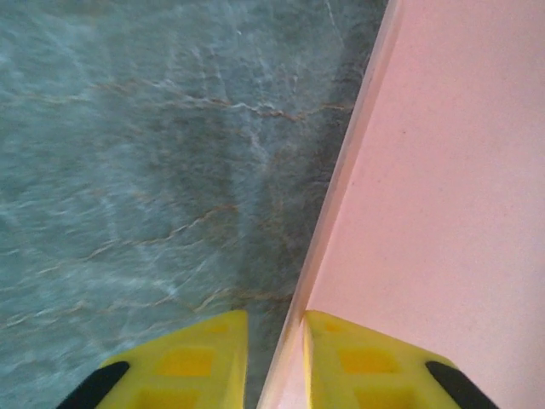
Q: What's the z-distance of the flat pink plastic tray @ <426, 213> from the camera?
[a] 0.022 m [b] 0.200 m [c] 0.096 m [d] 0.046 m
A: [c]
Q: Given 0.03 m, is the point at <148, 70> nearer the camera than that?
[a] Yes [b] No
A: [b]
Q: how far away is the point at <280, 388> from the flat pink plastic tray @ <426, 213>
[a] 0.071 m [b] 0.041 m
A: [a]
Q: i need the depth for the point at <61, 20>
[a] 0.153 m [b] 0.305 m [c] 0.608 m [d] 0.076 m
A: [d]
